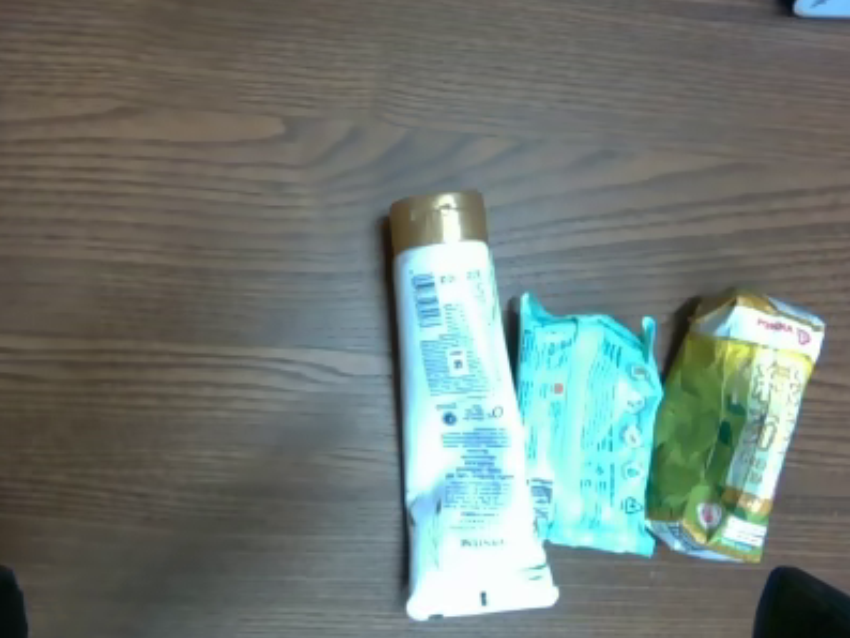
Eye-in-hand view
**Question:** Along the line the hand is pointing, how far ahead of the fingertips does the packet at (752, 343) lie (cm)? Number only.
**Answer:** 24.0

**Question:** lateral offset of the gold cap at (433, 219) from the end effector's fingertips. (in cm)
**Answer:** 2.7 right

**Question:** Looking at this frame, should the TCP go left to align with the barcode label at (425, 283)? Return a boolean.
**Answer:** False

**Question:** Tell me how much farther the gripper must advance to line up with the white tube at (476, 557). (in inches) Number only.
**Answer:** 7.6

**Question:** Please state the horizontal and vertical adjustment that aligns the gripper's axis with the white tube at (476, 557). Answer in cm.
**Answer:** 4.9 right, 16.5 down

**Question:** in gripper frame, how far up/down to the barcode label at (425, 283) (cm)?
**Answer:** 4.2 down

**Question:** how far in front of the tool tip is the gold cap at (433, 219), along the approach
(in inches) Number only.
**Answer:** 10.1

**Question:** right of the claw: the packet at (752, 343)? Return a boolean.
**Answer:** True

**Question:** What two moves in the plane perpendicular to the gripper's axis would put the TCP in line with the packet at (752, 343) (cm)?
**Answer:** 18.6 right, 7.1 down

